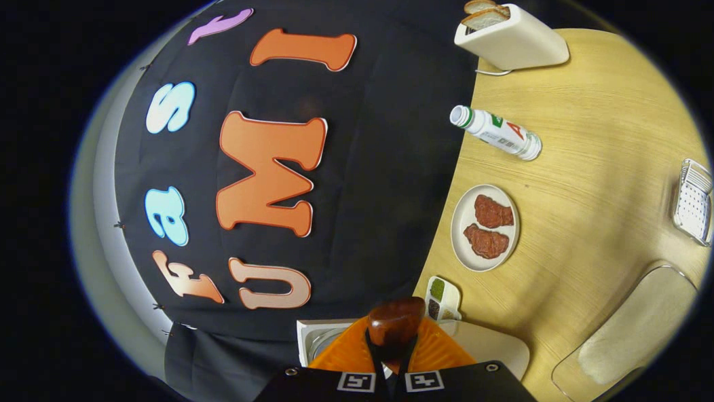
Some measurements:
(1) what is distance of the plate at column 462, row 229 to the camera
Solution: 47.5 cm
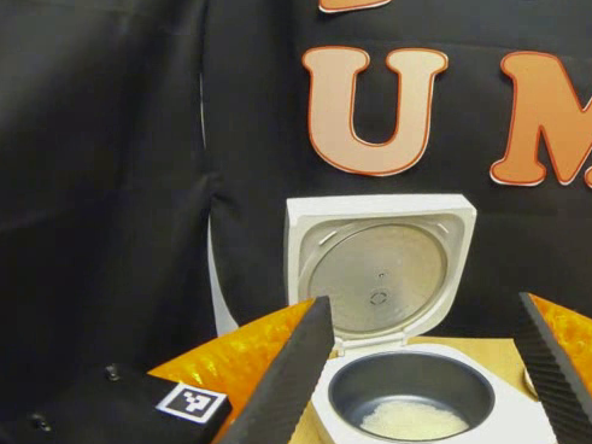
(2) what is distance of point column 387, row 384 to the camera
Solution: 48.1 cm
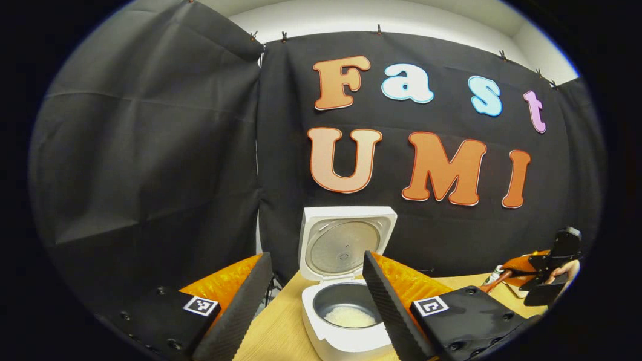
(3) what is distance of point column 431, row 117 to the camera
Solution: 64.2 cm
